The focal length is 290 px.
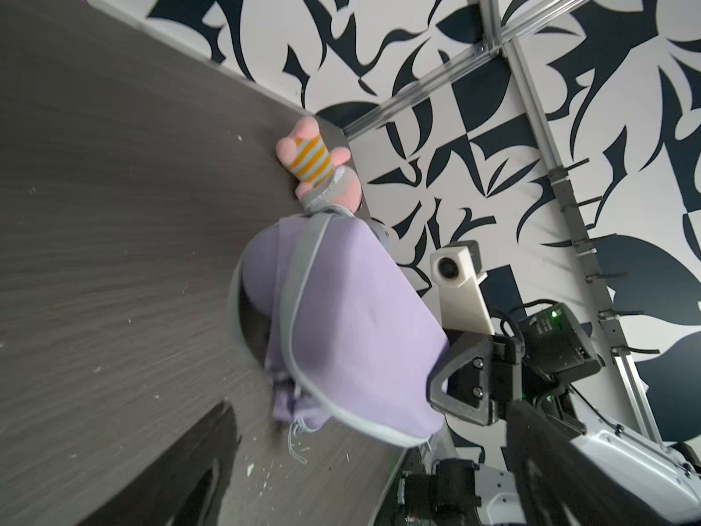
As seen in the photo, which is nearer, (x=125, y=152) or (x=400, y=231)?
(x=125, y=152)

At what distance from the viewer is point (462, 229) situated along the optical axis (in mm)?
758

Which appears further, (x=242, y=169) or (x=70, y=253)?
(x=242, y=169)

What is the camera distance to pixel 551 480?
0.071 meters

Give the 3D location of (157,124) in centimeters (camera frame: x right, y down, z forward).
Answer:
(-23.1, -15.7, 36.2)

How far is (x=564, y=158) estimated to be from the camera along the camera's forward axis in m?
0.624

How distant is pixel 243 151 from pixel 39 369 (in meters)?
0.342

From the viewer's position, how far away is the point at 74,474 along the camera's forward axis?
0.764 feet

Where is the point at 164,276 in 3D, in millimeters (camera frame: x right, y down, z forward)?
(-194, 12, 321)

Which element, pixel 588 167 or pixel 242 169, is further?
pixel 588 167

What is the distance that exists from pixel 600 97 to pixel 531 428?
2.591ft

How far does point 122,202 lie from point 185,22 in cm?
29.4

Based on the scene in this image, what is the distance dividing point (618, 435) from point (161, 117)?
636 mm

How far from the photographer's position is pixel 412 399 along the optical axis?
189 millimetres

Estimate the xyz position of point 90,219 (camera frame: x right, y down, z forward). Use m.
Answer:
(-0.237, -0.038, 0.282)

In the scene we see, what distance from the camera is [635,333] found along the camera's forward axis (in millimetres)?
593

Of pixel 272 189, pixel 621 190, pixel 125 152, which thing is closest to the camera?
pixel 125 152

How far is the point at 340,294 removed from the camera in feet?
0.485

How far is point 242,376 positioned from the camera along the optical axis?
1.195 feet

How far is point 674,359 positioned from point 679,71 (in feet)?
1.750

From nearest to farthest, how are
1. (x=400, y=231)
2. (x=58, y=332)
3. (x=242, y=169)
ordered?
(x=58, y=332) → (x=242, y=169) → (x=400, y=231)

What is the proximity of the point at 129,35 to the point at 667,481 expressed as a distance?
780mm

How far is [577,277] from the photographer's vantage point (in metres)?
0.643
